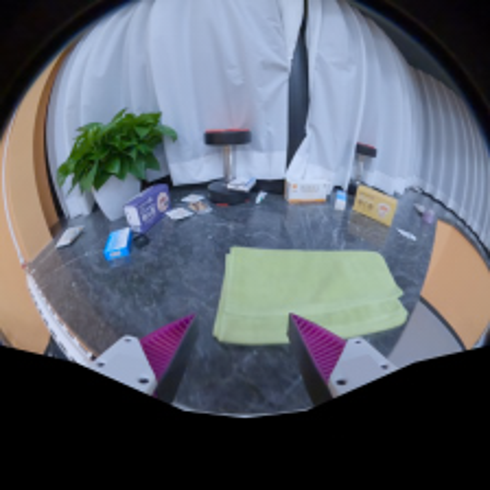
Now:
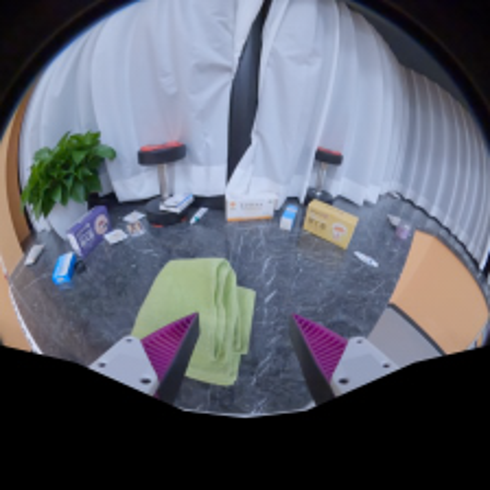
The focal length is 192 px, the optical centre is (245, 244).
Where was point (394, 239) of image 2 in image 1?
[423, 223]
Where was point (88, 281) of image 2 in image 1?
[155, 253]
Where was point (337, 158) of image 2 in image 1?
[373, 151]
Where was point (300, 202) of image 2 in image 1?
[344, 190]
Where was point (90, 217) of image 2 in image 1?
[152, 193]
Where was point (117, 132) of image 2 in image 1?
[178, 115]
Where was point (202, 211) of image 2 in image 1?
[262, 194]
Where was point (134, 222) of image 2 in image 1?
[196, 202]
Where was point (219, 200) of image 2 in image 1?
[279, 184]
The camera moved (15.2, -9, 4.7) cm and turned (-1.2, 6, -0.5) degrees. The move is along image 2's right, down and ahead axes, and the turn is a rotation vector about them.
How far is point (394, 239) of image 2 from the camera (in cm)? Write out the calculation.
Match in image 1: (423, 223)
Lens distortion: too large to triangulate
Depth by eye ~ 65.9 cm
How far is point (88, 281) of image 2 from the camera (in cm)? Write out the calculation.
Match in image 1: (155, 253)
Lens distortion: too large to triangulate
Depth by eye ~ 37.6 cm
